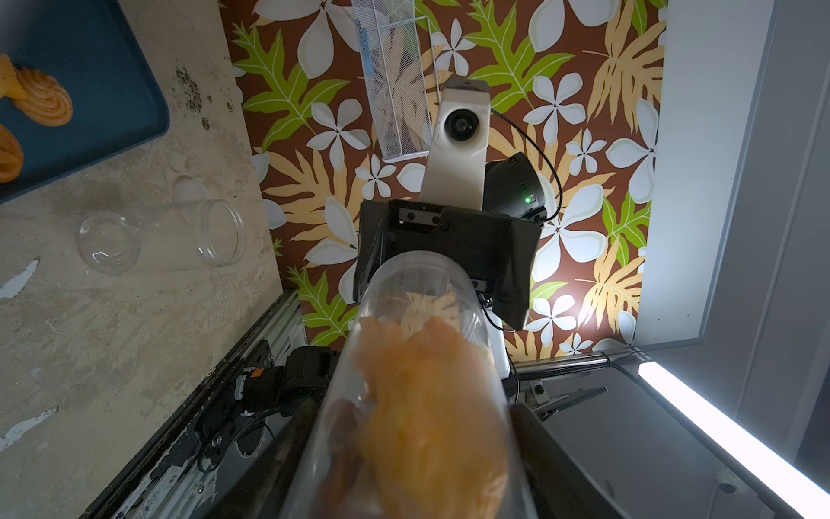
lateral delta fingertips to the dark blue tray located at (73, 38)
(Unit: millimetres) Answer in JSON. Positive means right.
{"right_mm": -320}
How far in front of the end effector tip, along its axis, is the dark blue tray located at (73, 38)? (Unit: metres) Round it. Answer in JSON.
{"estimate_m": 0.27}
